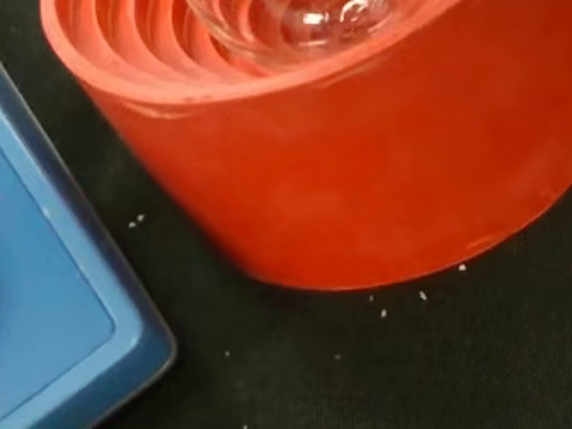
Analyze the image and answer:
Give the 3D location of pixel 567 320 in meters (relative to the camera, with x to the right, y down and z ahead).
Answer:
(0.043, 0.016, 0.158)

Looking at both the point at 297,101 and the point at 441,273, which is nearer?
the point at 297,101

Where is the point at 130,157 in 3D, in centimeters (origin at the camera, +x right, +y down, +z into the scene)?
(-3.3, -1.2, 22.1)

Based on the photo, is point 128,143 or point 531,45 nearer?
point 531,45

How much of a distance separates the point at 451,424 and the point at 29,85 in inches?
5.64

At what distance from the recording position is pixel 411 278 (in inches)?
6.83

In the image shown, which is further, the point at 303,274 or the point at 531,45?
the point at 303,274

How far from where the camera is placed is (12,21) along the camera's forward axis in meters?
0.272

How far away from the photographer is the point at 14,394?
6.11 inches

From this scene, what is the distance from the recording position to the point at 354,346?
0.559 ft

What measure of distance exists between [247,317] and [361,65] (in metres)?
0.060

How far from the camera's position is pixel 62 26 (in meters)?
0.172

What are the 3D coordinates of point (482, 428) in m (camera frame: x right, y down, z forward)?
(0.029, 0.031, 0.153)

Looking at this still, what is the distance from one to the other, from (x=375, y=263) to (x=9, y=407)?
0.060m

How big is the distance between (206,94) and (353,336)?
0.164ft

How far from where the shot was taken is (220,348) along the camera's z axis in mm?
181

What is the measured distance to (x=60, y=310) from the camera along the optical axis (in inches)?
6.22

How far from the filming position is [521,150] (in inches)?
6.35

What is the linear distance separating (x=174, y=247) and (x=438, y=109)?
7.0 centimetres

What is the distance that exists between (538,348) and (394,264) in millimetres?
27

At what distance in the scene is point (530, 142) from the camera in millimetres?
161
